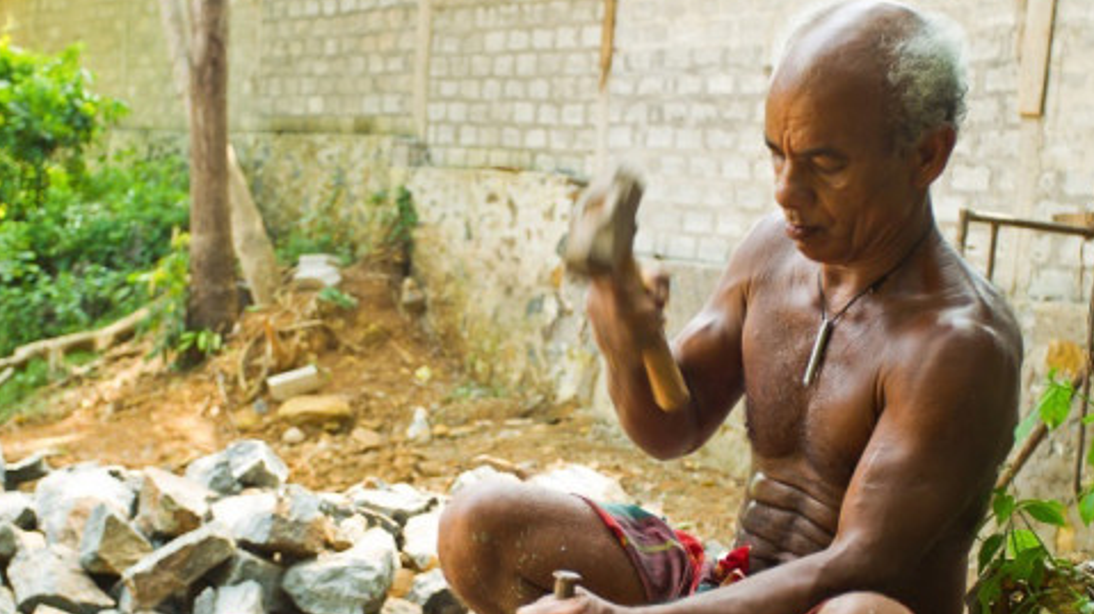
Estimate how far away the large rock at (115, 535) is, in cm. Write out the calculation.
Edge pixels: (90, 510), (139, 562)
True size ≈ 28.6 cm
Apparent size = √((139 - 90)² + (562 - 510)²) = 71 px
Focal length ≈ 1370 px
Depth = focal length × true size / apparent size = 1370 × 28.6 / 71 = 551.9 cm
